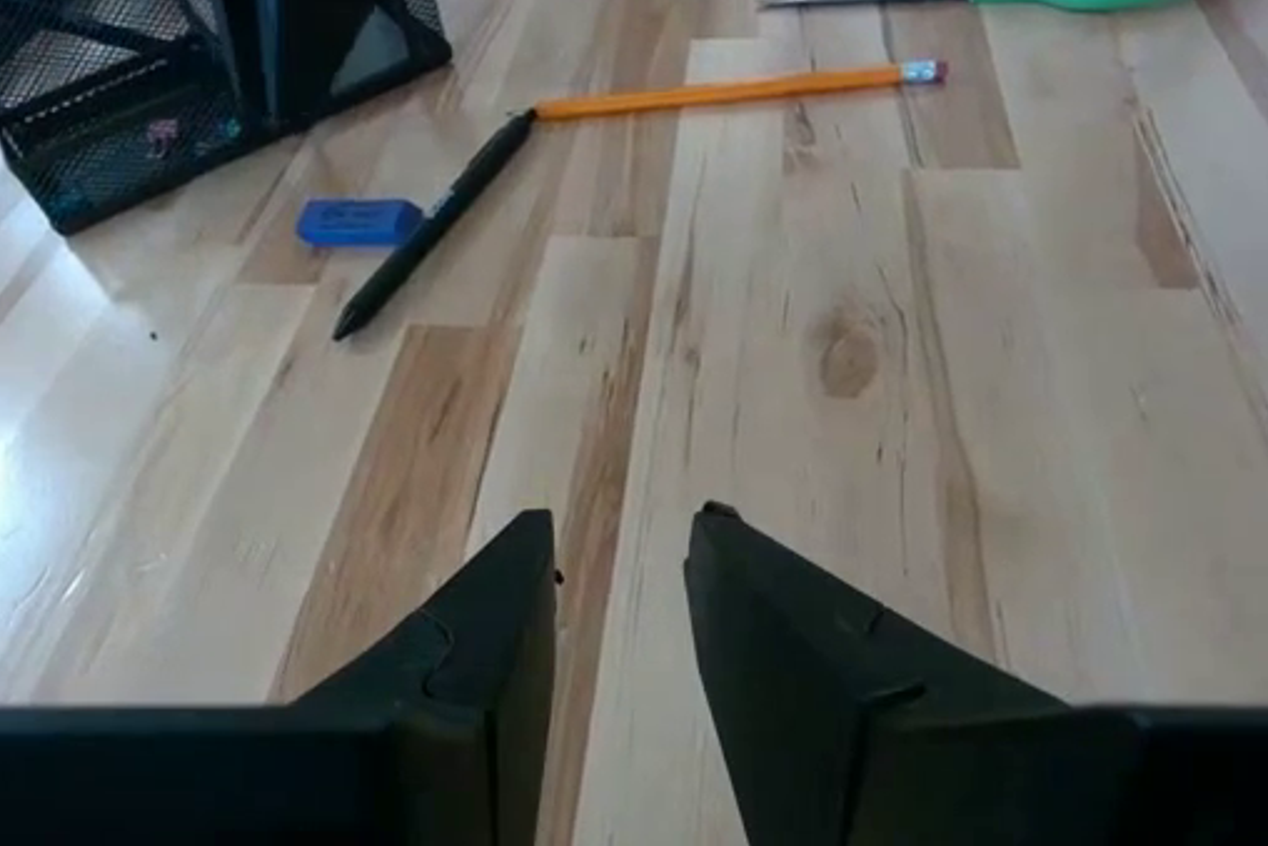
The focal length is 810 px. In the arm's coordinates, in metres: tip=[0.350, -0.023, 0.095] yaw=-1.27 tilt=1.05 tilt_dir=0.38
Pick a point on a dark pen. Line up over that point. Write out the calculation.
Dark pen: at (430, 223)
Spot straight below the gripper: (665, 774)
Gap right in the picture ≈ -0.073 m
Gap up in the picture ≈ 0.202 m
Picture right, in the arm's axes = (cos(yaw), sin(yaw)) = (cos(-1.27), sin(-1.27)) = (0.296, -0.955)
Picture up, in the arm's axes = (-sin(yaw), cos(yaw)) = (0.955, 0.296)
Move = gap right * picture right + gap up * picture up = -0.073 * (0.296, -0.955) + 0.202 * (0.955, 0.296) = (0.171, 0.130) m
Target = tip + move = (0.350, -0.023) + (0.171, 0.130) = (0.521, 0.107) m
Length of the move = sqrt(0.171^2 + 0.130^2) = 0.215 m
Lined up before the move (within 0.02 m)? 0.215 >= 0.02, so no
